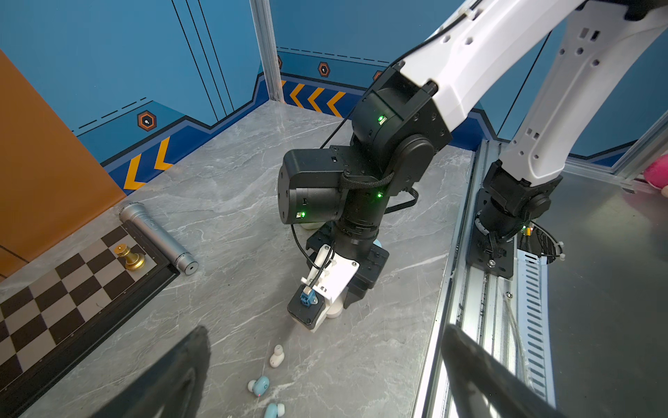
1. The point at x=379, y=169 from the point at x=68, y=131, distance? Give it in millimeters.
The point at x=68, y=131 lies at a distance from the point at x=379, y=169 of about 621 millimeters.
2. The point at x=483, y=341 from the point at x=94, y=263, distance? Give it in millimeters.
The point at x=94, y=263 lies at a distance from the point at x=483, y=341 of about 639 millimeters.
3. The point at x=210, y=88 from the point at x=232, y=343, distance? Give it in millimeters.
The point at x=232, y=343 lies at a distance from the point at x=210, y=88 of about 661 millimeters.
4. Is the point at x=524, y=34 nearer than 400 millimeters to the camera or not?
yes
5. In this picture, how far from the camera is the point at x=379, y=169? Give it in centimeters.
Along the camera's viewing axis, the point at x=379, y=169 is 23.7 centimeters out.
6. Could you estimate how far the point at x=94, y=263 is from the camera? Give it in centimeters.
The point at x=94, y=263 is at a depth of 40.4 centimeters.
